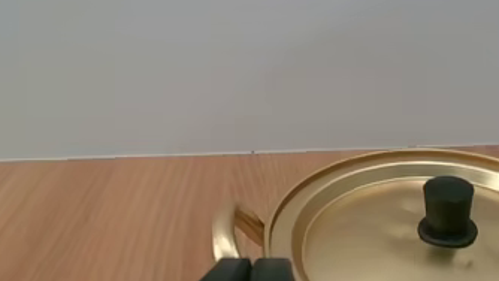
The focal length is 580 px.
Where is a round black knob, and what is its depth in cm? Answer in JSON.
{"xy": [447, 227], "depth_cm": 26.3}
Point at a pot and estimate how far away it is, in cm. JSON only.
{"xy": [457, 272], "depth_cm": 24.9}
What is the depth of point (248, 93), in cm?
48.1
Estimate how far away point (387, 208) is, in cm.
29.7
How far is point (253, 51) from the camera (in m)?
0.465
